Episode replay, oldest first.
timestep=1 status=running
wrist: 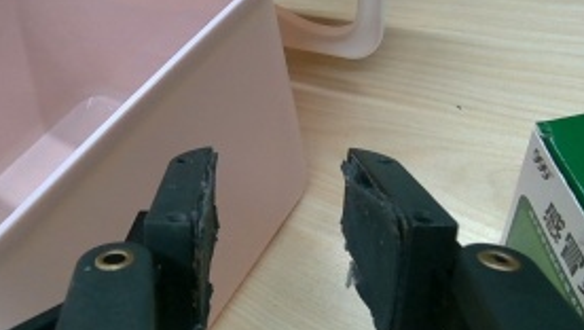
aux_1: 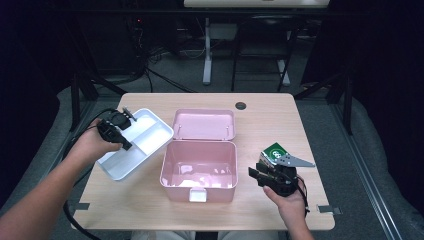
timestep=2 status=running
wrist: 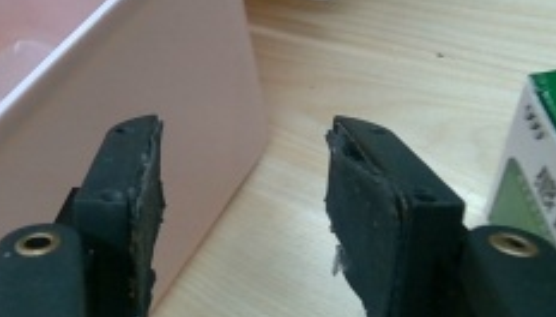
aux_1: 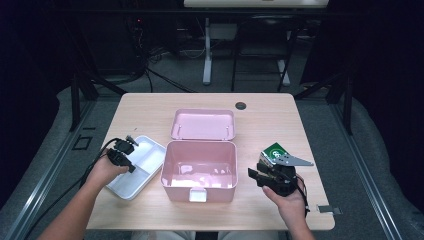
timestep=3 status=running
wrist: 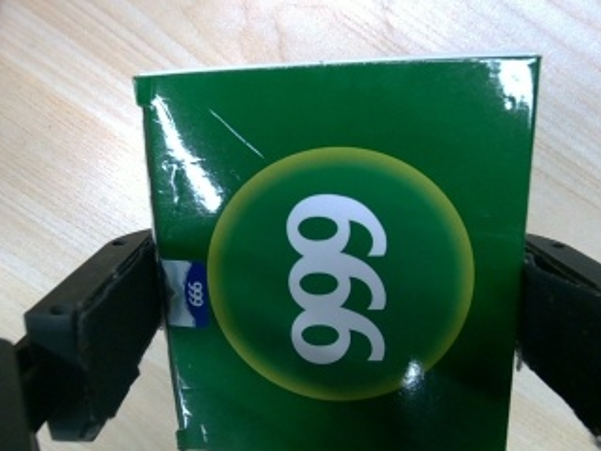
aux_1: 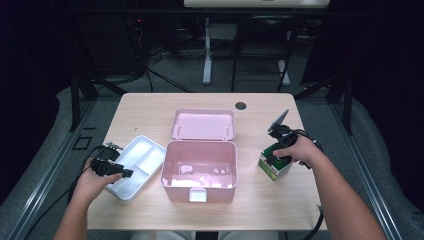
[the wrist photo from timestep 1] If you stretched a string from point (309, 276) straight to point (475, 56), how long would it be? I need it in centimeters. Roughly 17.8 cm.
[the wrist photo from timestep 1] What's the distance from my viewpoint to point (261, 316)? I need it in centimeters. Roughly 21.2 cm.
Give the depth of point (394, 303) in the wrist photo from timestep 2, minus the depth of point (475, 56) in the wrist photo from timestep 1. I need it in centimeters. -21.9 cm.
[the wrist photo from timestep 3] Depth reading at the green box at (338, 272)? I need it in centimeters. Roughly 7.3 cm.
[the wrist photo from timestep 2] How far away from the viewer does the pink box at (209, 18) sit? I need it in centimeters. Roughly 16.7 cm.
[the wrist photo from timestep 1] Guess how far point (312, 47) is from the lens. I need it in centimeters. Roughly 30.2 cm.
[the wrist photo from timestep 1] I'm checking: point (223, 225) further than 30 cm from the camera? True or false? False.
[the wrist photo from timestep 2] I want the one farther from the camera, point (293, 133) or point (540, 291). Point (293, 133).
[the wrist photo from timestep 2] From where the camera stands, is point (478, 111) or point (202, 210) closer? Point (202, 210).
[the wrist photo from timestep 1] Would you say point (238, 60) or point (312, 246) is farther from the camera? Point (312, 246).
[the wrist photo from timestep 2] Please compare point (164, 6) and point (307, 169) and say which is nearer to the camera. Point (164, 6).
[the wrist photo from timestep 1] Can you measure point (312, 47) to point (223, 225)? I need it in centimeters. Roughly 15.8 cm.
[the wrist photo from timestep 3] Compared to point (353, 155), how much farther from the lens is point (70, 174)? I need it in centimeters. Roughly 9.4 cm.
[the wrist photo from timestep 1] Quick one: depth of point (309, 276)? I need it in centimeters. Roughly 22.1 cm.
